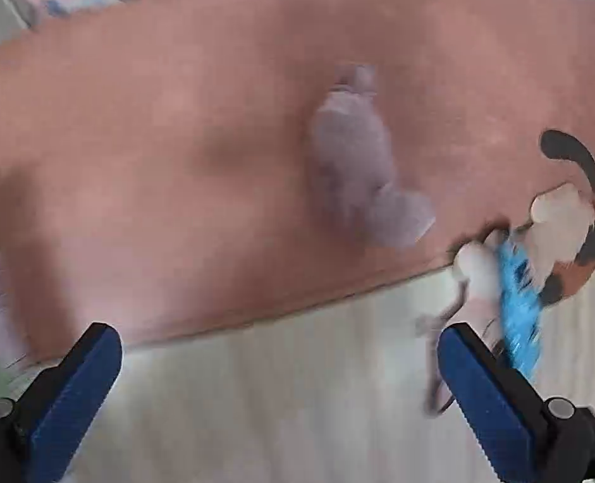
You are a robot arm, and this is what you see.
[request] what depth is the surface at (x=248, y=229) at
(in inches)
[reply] The surface at (x=248, y=229) sits about 9.8 in away.
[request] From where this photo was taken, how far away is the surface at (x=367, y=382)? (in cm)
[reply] I'd estimate 27.7 cm.
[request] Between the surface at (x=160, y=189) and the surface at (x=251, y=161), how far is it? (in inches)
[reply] About 2.4 in, straight-line.
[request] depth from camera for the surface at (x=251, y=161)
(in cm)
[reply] Its depth is about 24.7 cm.
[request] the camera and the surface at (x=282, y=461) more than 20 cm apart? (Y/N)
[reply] Y
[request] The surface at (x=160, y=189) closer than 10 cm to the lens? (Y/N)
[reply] N
